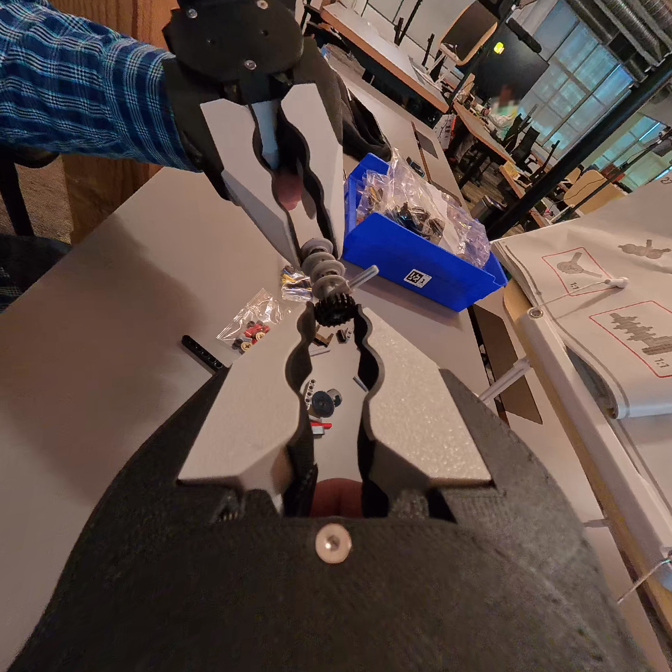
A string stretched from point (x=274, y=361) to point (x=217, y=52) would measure 0.18 m.
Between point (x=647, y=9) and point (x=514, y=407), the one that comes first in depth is point (x=514, y=407).
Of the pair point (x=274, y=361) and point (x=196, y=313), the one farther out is point (x=196, y=313).
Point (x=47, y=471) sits 0.20 m from the camera.
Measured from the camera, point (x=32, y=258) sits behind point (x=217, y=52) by 0.17 m.
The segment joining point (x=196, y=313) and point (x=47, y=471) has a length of 0.17 m.
